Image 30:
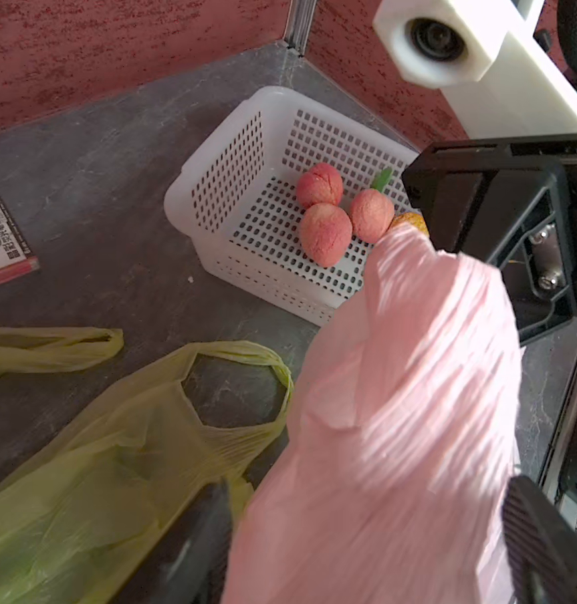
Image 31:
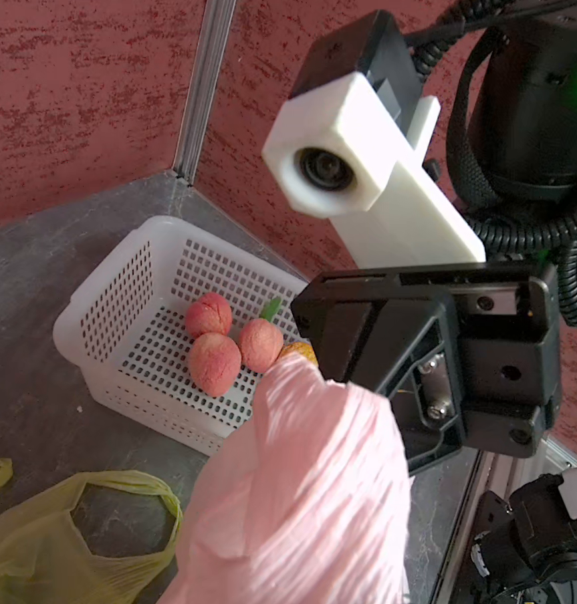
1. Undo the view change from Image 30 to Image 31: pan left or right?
left
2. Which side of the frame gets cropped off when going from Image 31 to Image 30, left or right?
right
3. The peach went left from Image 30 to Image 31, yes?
yes
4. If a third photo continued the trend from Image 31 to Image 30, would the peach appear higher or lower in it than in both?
higher
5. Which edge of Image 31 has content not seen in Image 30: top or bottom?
top
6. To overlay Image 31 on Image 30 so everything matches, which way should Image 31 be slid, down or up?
up
